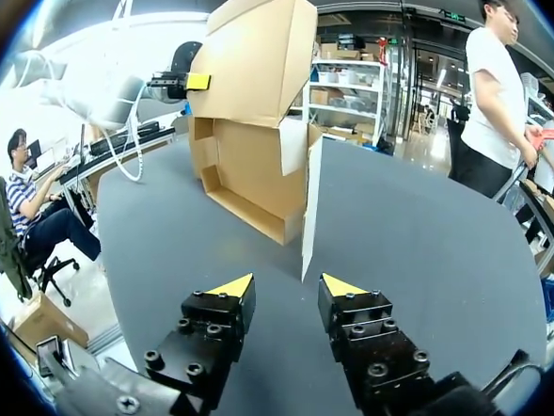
Please compare point <182, 133> and point <205, 151> and say which is nearer to the camera.
point <205, 151>
So how far away from us is point <387, 200> in this picture, in cm?
30.9 cm
closest to cam between point <459, 216> and point <229, 299>?
point <229, 299>
Give me the range from the camera to point <358, 109>. [cm]
229.4 cm
Tell me how far into the scene point <317, 56> sits, measured from the camera. [cm]
222.5 cm
